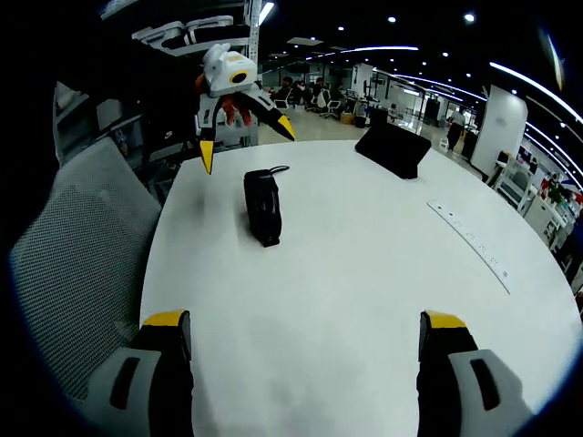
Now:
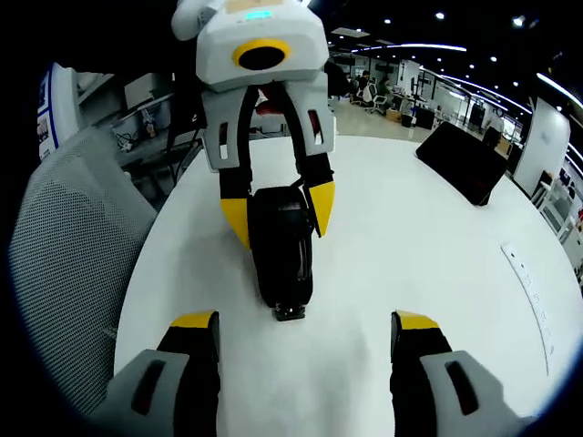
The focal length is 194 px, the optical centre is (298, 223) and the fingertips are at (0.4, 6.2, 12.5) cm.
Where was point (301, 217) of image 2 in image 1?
[272, 181]
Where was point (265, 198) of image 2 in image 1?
[250, 175]
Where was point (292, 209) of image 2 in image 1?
[266, 177]
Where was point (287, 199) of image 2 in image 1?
[263, 174]
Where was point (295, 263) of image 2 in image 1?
[271, 208]
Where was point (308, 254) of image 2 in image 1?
[277, 200]
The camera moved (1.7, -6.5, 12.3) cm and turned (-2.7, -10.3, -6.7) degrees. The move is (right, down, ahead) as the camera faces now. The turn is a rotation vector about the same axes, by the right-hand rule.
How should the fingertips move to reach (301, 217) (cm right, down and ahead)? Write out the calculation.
In image 1: (272, 181)
Lens distortion: small
With the camera's turn undone = (272, 181) rotated by (2.7, 10.3, 6.7) degrees = (313, 171)
Parallax in y = 171 - 217 = -46 px
Pixels from centre = 171 - 223 = -52 px
Depth = (focal length · move down - pixels from centre · move ahead) / parallax = (194 · (-6.5) - (-52) · 12.3) / (-46) = (-1261 - (-639.6)) / (-46) = -621.4 / (-46) = 13.5 cm
Right of the camera = (x - centre x) · depth / focal length = (301 - 298) · 13.5 / 194 = 0.2 cm
Down from the camera = (y - centre y) · depth / focal length = (217 - 223) · 13.5 / 194 = -0.4 cm
From the fingertips = (right, down, depth) - fingertips = (0.2, -0.4, 13.5) - (0.4, 6.2, 12.5) = (-0.2, -6.6, 1.0) cm
Between the fingers? no
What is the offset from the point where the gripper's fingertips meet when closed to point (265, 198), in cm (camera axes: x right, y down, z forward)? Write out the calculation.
In image 1: (250, 175)
Lens distortion: small
With the camera's turn undone = (250, 175) rotated by (2.7, 10.3, 6.7) degrees = (292, 163)
Parallax in y = 163 - 198 = -35 px
Pixels from centre = 163 - 223 = -60 px
Depth = (focal length · move down - pixels from centre · move ahead) / parallax = (194 · (-6.5) - (-60) · 12.3) / (-35) = (-1261 - (-738)) / (-35) = -523 / (-35) = 14.9 cm
Right of the camera = (x - centre x) · depth / focal length = (265 - 298) · 14.9 / 194 = -2.5 cm
Down from the camera = (y - centre y) · depth / focal length = (198 - 223) · 14.9 / 194 = -1.9 cm
From the fingertips = (right, down, depth) - fingertips = (-2.5, -1.9, 14.9) - (0.4, 6.2, 12.5) = (-2.9, -8.1, 2.4) cm
Between the fingers? no
